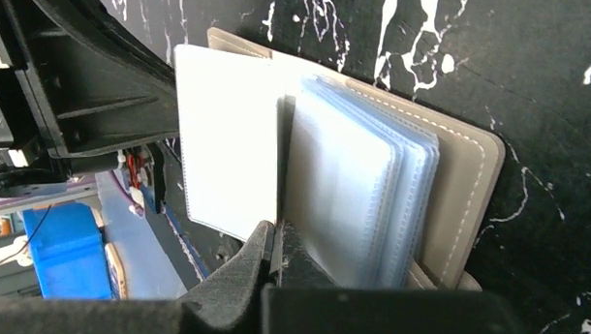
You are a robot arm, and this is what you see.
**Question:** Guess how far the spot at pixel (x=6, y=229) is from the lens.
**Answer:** 125.8 centimeters

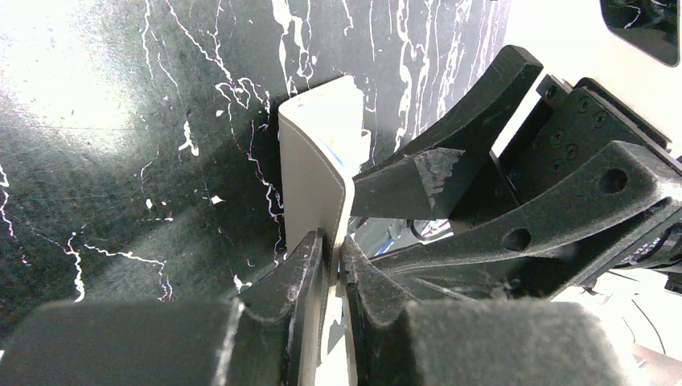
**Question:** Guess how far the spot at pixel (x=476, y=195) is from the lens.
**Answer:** 18.8 centimeters

